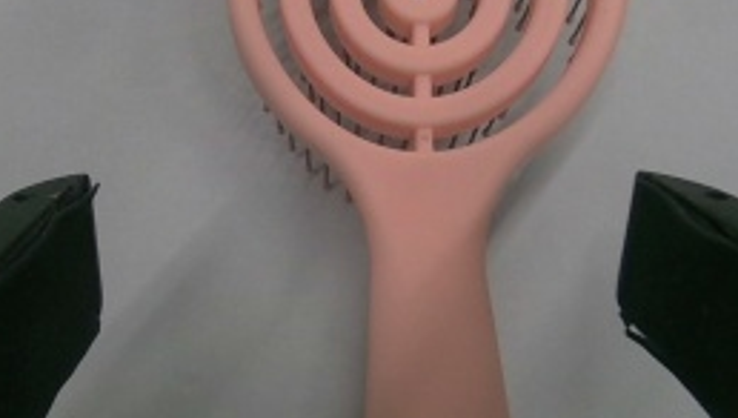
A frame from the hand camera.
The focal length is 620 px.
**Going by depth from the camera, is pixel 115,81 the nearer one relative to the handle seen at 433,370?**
No

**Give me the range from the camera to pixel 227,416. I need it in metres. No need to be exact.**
0.12 metres, roughly.

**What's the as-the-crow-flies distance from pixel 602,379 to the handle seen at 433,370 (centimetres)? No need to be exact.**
That's roughly 5 centimetres.

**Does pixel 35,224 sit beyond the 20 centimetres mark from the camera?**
No

